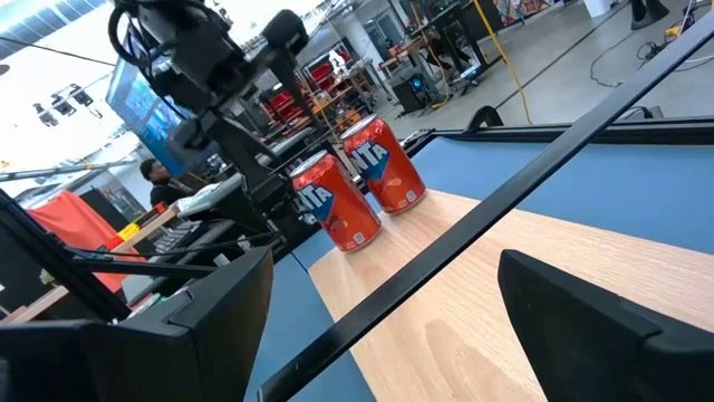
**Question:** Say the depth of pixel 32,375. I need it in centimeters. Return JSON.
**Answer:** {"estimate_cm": 3.8}

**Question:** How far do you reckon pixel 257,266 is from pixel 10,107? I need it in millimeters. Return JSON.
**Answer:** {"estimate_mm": 4731}

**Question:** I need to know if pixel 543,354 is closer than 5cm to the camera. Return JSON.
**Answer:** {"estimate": false}

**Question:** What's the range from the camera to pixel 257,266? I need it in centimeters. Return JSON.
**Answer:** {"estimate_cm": 9.1}

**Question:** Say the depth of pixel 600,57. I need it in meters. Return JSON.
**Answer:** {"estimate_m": 2.849}

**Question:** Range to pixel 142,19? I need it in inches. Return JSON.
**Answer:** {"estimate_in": 14.2}

